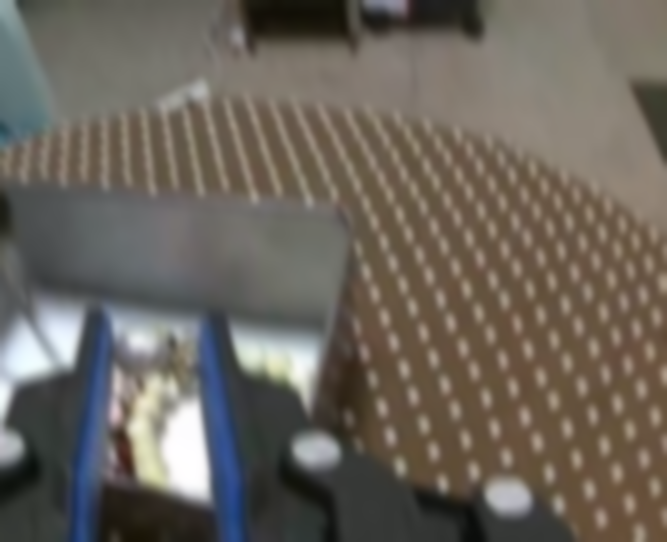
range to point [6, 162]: 0.31 meters
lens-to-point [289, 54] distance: 1.59 meters
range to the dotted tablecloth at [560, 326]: 0.23 meters
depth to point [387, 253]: 0.26 meters
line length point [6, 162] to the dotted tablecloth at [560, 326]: 0.29 meters
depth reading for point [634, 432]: 0.20 meters
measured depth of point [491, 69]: 1.52 meters
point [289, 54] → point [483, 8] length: 0.61 meters
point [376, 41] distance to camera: 1.62 meters
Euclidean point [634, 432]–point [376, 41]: 1.56 meters
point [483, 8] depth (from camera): 1.71 meters
